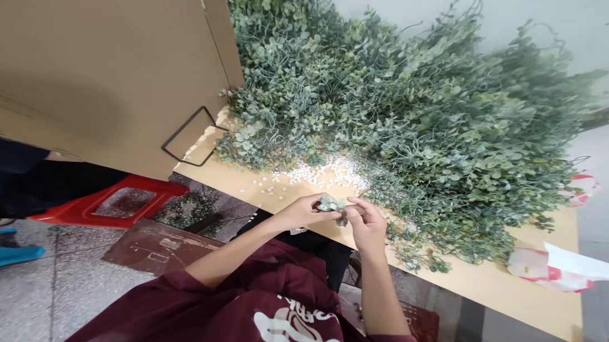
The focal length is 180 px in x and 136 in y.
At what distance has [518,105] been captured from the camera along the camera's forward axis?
284 millimetres

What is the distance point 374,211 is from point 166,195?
1134 mm

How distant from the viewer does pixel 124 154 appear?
30.4 centimetres

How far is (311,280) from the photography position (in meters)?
0.388

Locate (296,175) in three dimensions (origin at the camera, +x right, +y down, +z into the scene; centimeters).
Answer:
(-1.8, 1.5, 44.2)

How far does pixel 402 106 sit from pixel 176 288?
0.646 meters

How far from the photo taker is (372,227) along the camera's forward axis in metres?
0.304

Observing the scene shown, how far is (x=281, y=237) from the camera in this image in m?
0.526

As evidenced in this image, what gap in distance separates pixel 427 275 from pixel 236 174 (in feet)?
1.843

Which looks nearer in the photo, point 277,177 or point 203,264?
point 203,264

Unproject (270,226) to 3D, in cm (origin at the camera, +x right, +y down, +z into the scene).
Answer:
(-6.2, 13.5, 31.2)

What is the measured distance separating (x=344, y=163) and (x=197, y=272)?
43.8 centimetres

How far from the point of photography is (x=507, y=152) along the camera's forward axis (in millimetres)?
311

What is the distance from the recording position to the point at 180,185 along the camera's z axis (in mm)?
1078

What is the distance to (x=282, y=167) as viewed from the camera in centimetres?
43.5

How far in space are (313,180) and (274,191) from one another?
0.347 feet

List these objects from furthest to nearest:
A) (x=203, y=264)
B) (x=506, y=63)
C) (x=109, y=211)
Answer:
(x=109, y=211) → (x=506, y=63) → (x=203, y=264)

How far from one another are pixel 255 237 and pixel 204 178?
22.5 cm

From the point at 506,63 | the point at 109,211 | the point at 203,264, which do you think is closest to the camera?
the point at 203,264

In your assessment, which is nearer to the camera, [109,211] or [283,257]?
[283,257]

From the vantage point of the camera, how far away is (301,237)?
0.536 m

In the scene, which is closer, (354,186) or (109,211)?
(354,186)

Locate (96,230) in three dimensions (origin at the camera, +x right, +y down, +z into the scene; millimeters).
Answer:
(-1236, 470, 1007)
